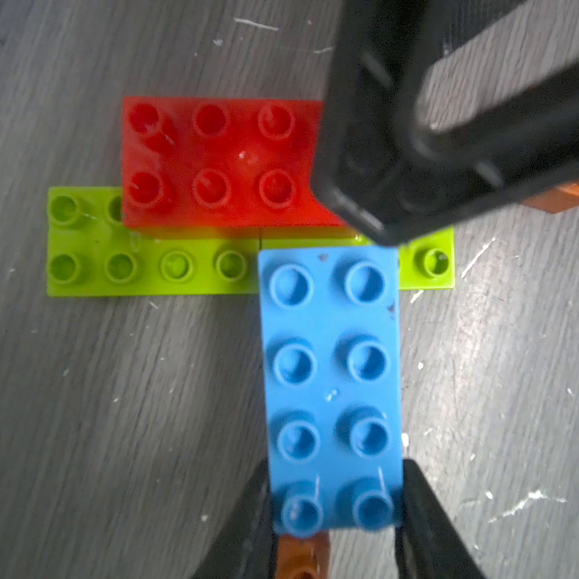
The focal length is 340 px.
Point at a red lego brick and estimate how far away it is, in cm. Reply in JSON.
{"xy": [217, 158], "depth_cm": 8.7}
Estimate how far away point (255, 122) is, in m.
0.088
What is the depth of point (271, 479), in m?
0.077
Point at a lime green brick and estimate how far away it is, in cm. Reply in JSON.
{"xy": [103, 260], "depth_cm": 10.2}
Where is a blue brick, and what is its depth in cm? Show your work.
Location: (328, 290)
Opposite edges: (266, 394), (400, 389)
Span in the image = sqrt((400 - 266)**2 + (394 - 389)**2) = 134 px
True span ~ 3.1 cm
Depth = focal length * true span / span in the image = 340 * 3.1 / 134 = 7.9 cm
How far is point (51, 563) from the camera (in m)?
0.114
